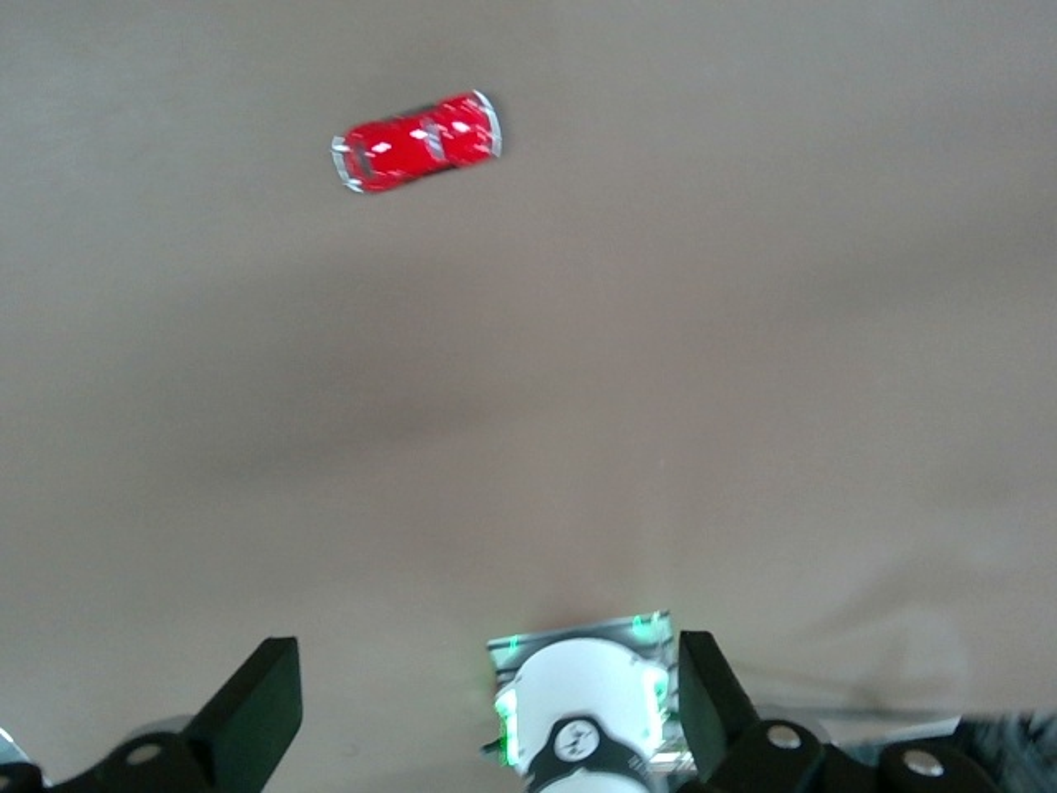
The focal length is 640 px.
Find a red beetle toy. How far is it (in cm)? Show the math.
Pixel: (453, 132)
Edges: (338, 168), (496, 120)
Size in pixels = √((496 − 338)² + (168 − 120)²) = 165 px
Real size ≈ 12.1 cm
Depth = focal length × real size / size in pixels = 640 × 12.1 / 165 = 46.9 cm
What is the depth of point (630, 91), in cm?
44.7
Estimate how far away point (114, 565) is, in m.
0.62
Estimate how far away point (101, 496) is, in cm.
58.8
